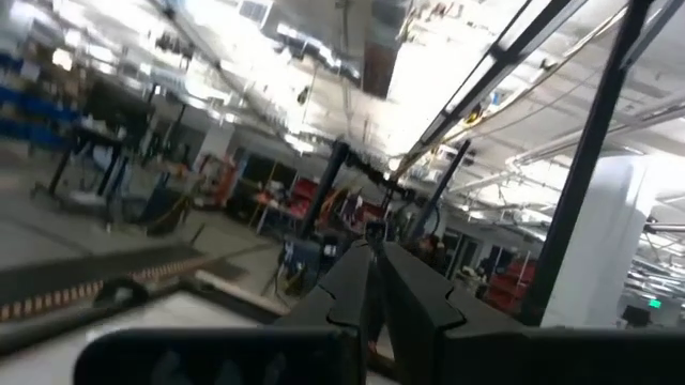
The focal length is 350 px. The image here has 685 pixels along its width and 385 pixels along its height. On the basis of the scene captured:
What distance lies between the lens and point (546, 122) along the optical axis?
3.59 metres

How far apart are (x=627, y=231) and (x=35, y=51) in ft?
21.78

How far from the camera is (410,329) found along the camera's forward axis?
74 millimetres

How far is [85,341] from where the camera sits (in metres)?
0.45

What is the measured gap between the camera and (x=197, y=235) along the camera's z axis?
14.861ft

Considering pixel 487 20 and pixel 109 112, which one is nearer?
pixel 487 20

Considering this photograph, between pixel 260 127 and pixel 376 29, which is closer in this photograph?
pixel 376 29

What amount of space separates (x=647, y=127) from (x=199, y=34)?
481.8 cm

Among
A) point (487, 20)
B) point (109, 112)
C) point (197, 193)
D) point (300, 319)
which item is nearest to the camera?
point (300, 319)

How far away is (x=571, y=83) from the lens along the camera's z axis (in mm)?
3026

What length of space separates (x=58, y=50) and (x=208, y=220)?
8.898ft

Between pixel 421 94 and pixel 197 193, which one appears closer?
pixel 421 94

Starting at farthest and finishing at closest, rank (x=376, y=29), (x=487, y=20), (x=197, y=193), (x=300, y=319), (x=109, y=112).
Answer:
1. (x=197, y=193)
2. (x=109, y=112)
3. (x=376, y=29)
4. (x=487, y=20)
5. (x=300, y=319)

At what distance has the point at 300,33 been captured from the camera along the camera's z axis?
12.198 feet

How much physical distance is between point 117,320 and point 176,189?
4.36 meters

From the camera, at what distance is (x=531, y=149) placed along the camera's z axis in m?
4.08

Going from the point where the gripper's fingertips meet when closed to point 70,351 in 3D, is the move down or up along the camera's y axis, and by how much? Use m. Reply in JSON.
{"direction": "down", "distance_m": 0.174}

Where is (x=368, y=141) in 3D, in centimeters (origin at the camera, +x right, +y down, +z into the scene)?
(34.4, -79.8, 512.7)

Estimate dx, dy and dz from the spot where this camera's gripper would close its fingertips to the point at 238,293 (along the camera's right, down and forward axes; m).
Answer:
(-0.259, 0.208, 0.694)

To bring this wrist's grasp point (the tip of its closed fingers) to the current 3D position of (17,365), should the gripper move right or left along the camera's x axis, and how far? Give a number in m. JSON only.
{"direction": "left", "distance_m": 0.369}

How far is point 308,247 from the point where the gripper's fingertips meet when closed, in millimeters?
1149

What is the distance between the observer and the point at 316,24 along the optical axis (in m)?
3.54

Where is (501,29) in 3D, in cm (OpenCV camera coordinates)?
(127.2, -135.8, 280.6)

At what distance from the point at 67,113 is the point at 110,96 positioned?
97.9 cm

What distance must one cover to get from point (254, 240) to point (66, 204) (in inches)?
86.90

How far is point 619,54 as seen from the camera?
1.349 feet

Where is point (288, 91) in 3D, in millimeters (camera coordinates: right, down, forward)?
(-783, -1437, 4768)
